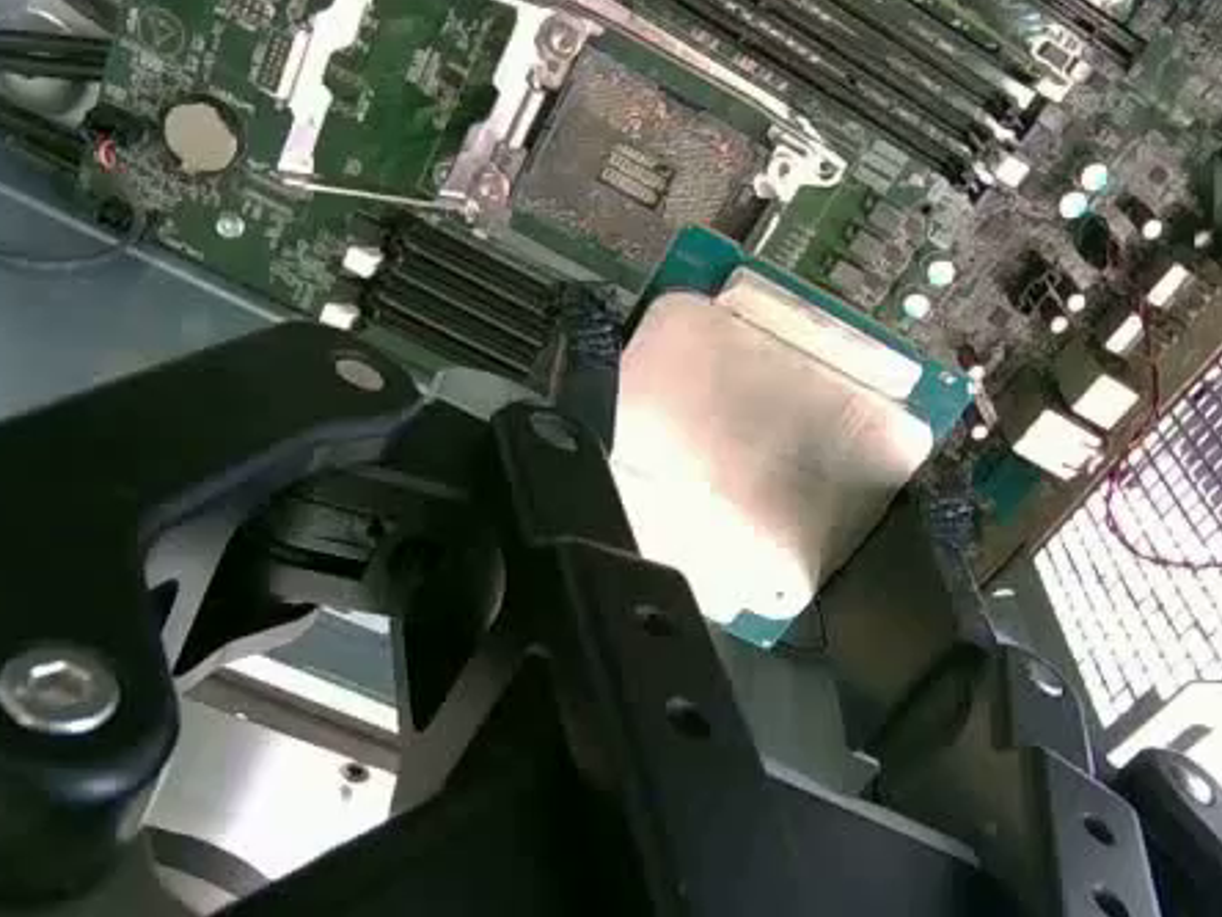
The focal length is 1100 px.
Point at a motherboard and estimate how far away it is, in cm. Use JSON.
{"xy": [950, 86], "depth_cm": 29.6}
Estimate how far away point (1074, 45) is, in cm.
29.0
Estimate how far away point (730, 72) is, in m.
0.297
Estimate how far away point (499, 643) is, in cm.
9.2
